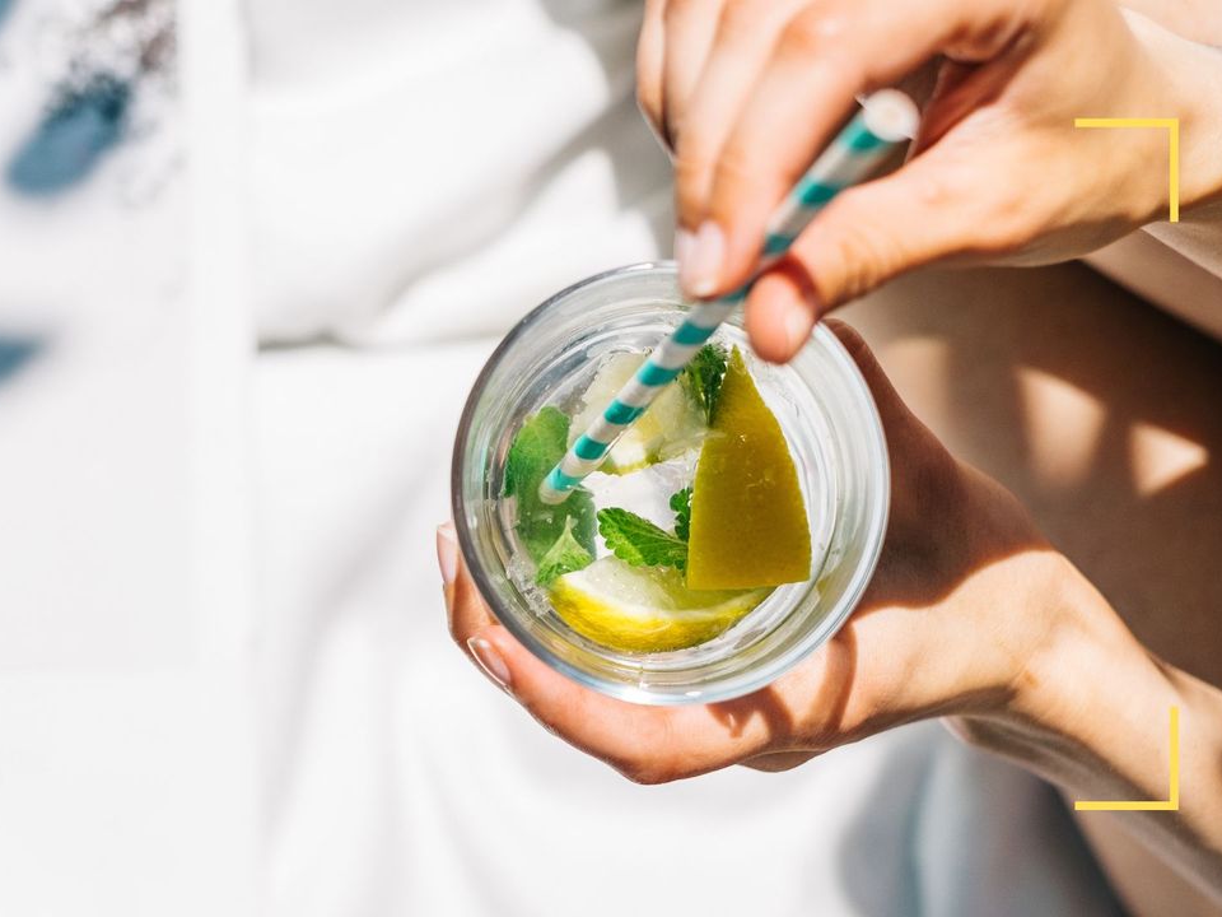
Question: Looking at the picture, what's the actual width of the clear drinking glass? Report lengths in cm.
Answer: approximately 8.0cm

Question: depth of the lime wedge at column 746, row 497
Report lengths in cm.
Answer: approximately 33.2cm

Question: Need to know the nearer one: the paper straw at column 705, row 315 or the mint sprig at column 527, row 480.
Answer: the paper straw

Question: Need depth of the clear drinking glass from the camera. Report lengths in cm.
Answer: approximately 36.3cm

Question: How far apart, point to point, are the paper straw at column 705, row 315 and the clear drinking glass at column 811, row 436? Report lengths in cm.
Answer: approximately 8.2cm

